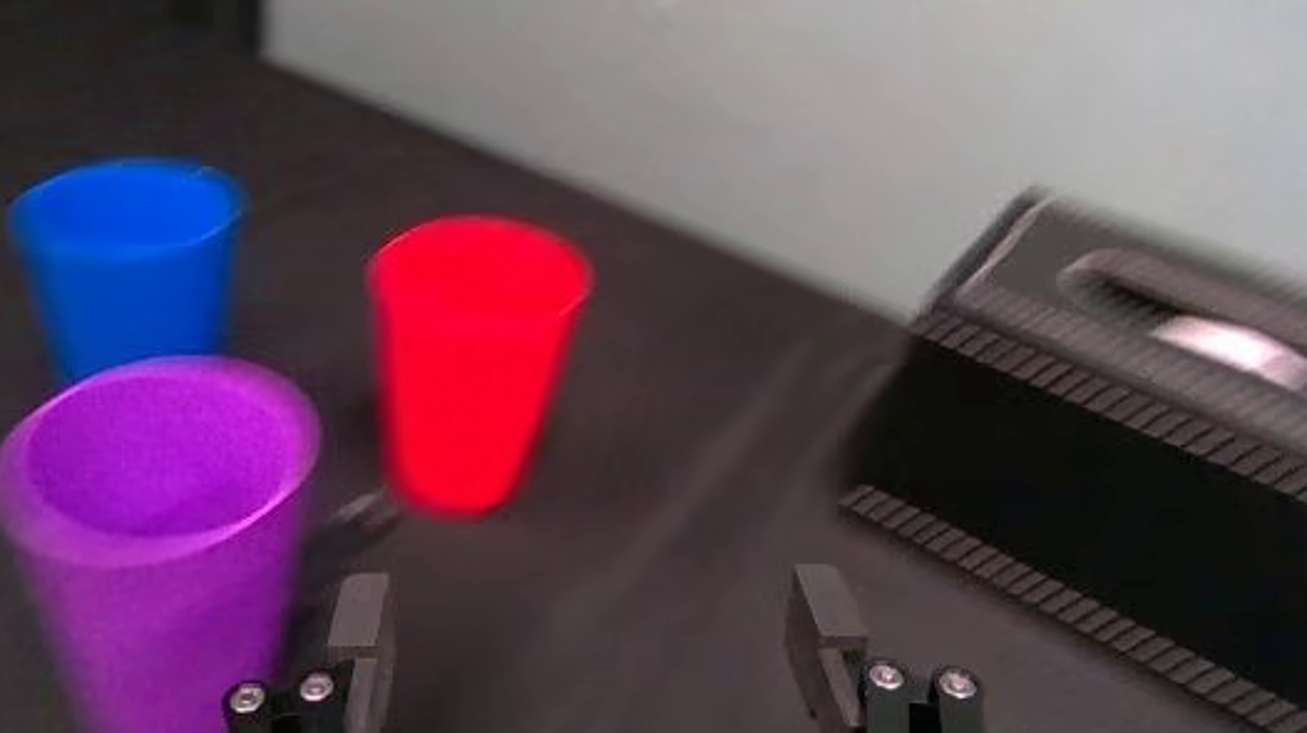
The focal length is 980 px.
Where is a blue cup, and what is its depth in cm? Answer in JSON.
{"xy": [140, 217], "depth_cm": 33.9}
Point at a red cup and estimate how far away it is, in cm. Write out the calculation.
Pixel: (478, 296)
Endpoints: (400, 494), (502, 219)
Span in the image = √((502 − 400)² + (494 − 219)²) = 293 px
Actual span ≈ 9.8 cm
Distance from the camera = focal length × actual span ÷ span in the image = 980 × 9.8 ÷ 293 = 32.8 cm
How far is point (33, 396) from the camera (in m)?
0.347
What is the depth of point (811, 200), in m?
0.796
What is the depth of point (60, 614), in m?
0.202
